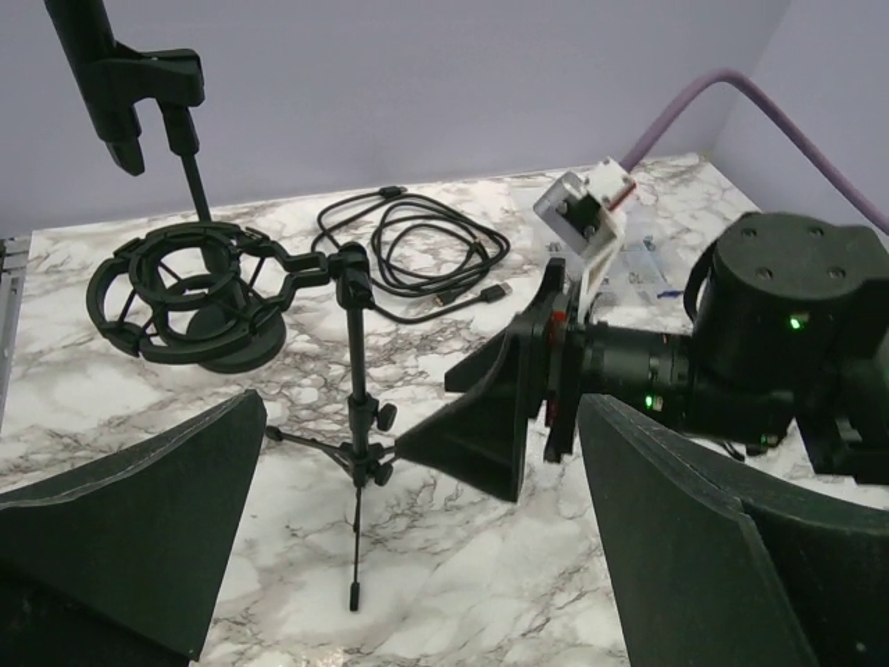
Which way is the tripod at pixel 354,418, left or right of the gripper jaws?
left
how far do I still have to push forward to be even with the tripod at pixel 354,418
14.0 centimetres
